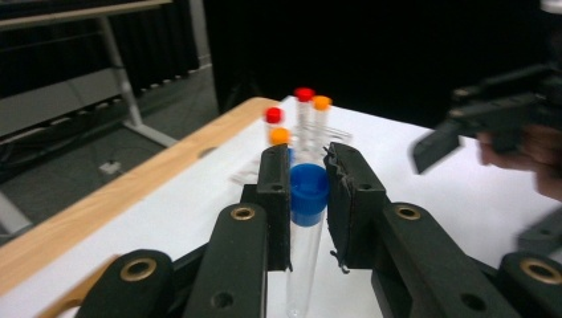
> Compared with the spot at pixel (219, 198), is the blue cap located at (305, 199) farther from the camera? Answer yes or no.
No.
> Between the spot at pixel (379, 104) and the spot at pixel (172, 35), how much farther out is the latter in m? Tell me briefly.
Roughly 1.24 m.
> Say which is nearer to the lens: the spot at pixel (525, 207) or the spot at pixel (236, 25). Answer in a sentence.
It looks like the spot at pixel (525, 207) is nearer.
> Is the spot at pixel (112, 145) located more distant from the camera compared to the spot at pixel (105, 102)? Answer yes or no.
No.
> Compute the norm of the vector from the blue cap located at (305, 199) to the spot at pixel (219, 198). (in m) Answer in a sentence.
I'd say 0.32 m.
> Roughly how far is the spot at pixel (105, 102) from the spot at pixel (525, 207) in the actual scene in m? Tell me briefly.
Roughly 2.32 m in a straight line.
